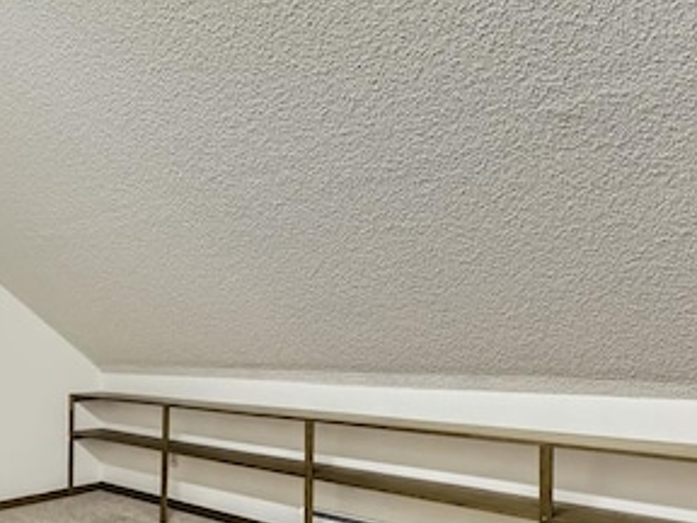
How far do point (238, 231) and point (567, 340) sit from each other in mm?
1272

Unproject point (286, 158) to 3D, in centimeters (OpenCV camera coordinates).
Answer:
(-22, -33, 231)

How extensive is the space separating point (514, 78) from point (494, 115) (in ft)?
0.39

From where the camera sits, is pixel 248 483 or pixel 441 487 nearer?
pixel 441 487

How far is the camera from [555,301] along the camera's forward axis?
2.49 metres

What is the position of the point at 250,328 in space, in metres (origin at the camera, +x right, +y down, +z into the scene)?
(-0.49, 0.33, 3.34)

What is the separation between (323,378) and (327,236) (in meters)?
1.22

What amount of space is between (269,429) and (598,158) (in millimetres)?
2476

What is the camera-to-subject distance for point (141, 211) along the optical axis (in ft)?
9.35

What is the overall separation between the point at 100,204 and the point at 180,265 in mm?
438

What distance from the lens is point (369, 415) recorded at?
341cm

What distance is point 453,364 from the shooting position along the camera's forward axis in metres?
3.03

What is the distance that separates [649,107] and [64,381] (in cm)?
383

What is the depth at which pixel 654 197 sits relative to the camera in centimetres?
202

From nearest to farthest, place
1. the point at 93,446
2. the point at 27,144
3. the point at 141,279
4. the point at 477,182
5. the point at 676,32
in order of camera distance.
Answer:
1. the point at 676,32
2. the point at 477,182
3. the point at 27,144
4. the point at 141,279
5. the point at 93,446

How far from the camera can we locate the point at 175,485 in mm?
4222

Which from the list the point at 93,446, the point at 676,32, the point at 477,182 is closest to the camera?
the point at 676,32

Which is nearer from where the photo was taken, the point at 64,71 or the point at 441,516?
the point at 64,71

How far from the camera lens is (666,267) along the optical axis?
7.25 ft

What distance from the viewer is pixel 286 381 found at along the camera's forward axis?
12.2ft

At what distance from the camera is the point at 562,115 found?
1894 millimetres

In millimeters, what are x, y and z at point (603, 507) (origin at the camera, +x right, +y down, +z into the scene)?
(961, 963, 2809)

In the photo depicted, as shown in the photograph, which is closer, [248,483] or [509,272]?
[509,272]
